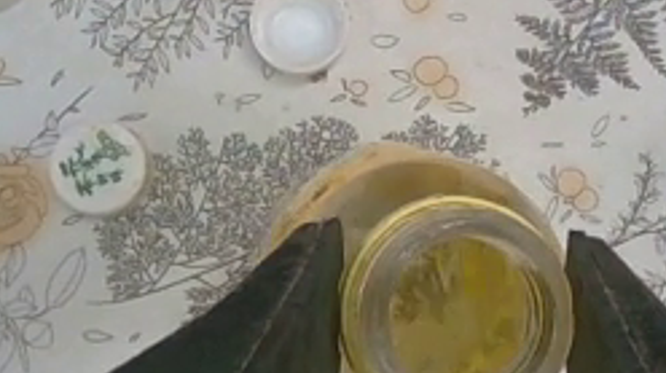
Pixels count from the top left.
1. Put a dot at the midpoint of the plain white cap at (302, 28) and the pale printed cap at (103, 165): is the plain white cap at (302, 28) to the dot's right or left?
right
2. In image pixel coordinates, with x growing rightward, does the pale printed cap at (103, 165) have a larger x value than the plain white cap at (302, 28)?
no
